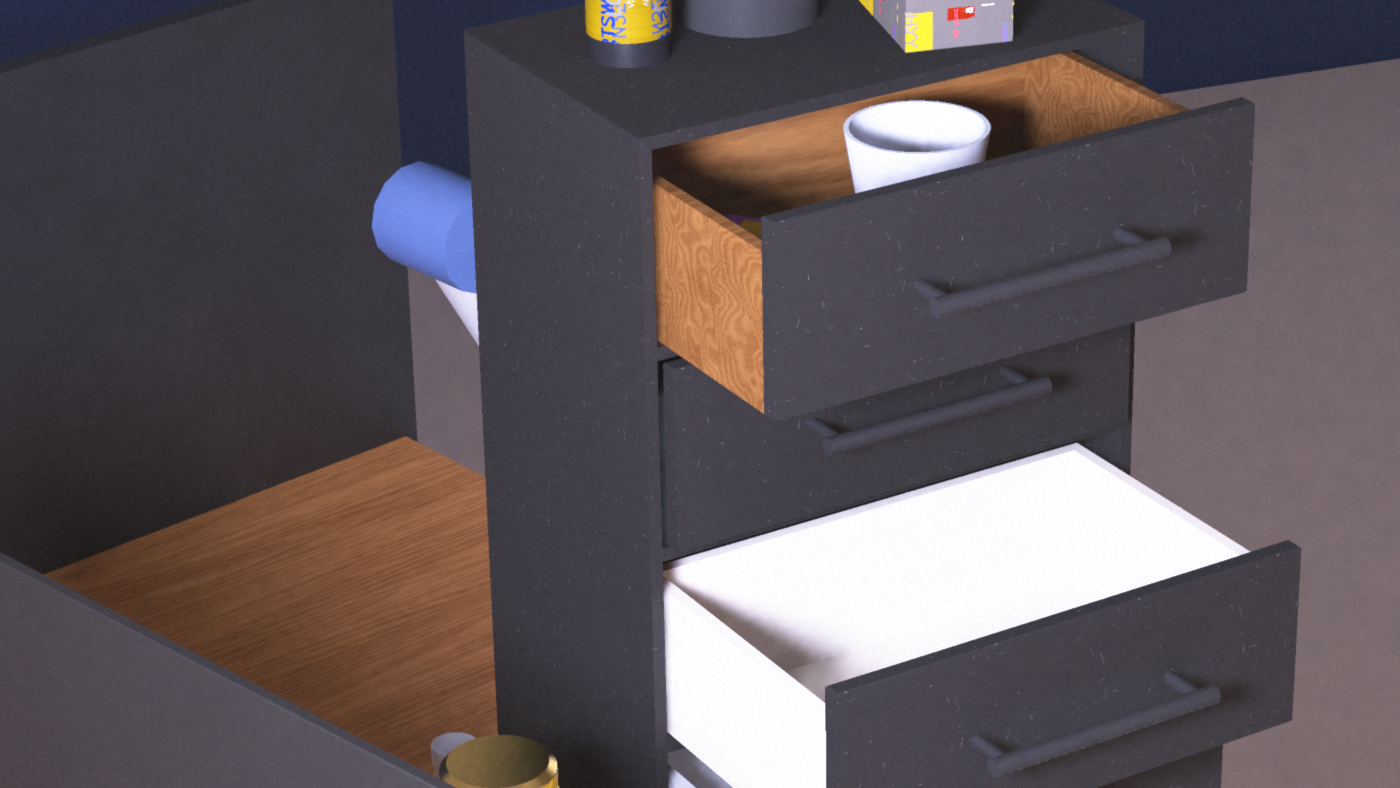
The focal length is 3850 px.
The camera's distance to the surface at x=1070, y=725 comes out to 7.2ft.
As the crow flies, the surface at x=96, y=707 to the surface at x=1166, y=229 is 2.2ft.
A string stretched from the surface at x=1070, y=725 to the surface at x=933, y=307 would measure 0.9ft.
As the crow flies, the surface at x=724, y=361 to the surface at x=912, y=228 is 0.4ft.
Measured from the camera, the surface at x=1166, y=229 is 7.2ft away.
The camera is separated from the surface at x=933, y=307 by 6.8ft.
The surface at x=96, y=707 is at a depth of 6.9ft.
